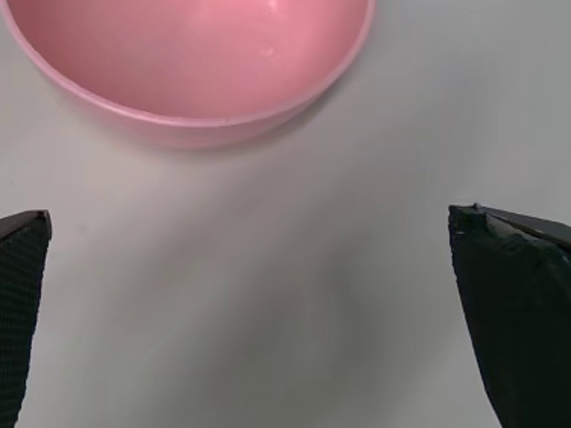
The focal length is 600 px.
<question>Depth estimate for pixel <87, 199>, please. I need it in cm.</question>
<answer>22 centimetres.</answer>
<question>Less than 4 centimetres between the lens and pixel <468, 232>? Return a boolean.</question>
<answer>False</answer>
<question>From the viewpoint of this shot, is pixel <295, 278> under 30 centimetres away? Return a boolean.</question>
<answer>True</answer>
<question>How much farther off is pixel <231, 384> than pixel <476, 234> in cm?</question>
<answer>12 centimetres.</answer>
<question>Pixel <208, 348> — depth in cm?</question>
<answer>22 centimetres.</answer>
